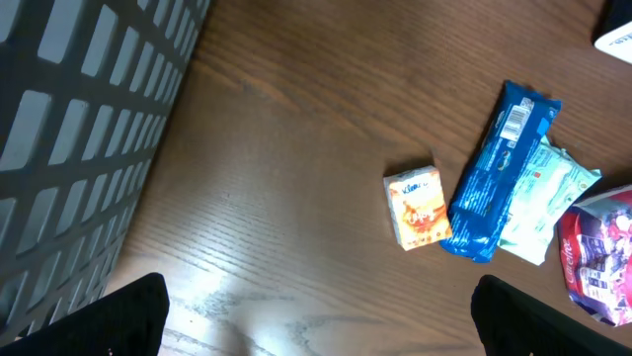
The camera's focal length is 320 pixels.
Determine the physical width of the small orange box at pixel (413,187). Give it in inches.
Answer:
2 in
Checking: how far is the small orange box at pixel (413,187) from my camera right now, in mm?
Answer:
312 mm
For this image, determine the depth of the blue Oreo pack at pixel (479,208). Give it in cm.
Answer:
33 cm
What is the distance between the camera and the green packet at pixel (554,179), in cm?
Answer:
33 cm
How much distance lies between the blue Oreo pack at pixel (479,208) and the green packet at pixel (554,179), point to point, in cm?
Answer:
8 cm
